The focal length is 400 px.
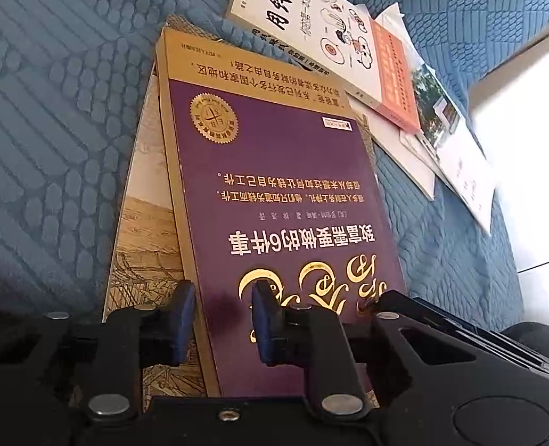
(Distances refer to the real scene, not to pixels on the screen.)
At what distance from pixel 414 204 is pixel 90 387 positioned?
1.085ft

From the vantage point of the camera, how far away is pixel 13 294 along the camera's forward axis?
141mm

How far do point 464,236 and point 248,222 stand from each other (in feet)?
0.993

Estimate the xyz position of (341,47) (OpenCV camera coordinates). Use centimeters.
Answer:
(6.4, -16.0, 34.5)

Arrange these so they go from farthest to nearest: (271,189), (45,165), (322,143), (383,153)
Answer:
(383,153) → (322,143) → (271,189) → (45,165)

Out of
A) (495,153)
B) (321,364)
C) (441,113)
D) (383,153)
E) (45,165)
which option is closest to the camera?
(321,364)

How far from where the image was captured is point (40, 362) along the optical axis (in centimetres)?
6.8

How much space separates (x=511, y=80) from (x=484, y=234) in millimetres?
376

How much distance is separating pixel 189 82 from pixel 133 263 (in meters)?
0.096

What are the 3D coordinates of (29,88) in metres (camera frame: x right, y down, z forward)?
(-0.124, -0.068, 0.170)

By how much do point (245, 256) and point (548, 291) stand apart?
0.600m

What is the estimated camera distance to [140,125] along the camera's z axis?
0.205 metres

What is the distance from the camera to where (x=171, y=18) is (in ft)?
0.786

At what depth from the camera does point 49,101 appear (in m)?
0.176

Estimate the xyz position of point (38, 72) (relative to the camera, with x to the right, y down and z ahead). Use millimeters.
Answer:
(-123, -79, 175)

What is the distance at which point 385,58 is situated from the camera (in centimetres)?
38.9

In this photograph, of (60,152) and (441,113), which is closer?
(60,152)

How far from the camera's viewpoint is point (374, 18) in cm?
43.7

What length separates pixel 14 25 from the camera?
172 millimetres

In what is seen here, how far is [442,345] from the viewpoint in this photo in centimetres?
8.7

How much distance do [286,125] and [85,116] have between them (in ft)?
0.364

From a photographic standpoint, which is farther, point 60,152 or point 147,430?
point 60,152

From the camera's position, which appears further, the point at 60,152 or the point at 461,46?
the point at 461,46
